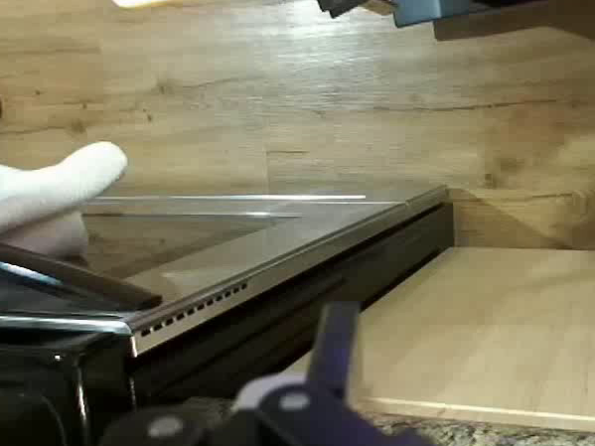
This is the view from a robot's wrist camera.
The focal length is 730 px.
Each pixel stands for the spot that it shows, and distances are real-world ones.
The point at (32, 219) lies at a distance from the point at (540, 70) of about 73.0 cm.
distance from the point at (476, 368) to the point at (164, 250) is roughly 34.0 cm
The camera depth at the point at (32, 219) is 65.9 cm.
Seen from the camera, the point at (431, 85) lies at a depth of 113.0 cm.
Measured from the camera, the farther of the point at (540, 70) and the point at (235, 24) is the point at (235, 24).
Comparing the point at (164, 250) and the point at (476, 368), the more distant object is the point at (164, 250).
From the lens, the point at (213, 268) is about 64.9 cm away.
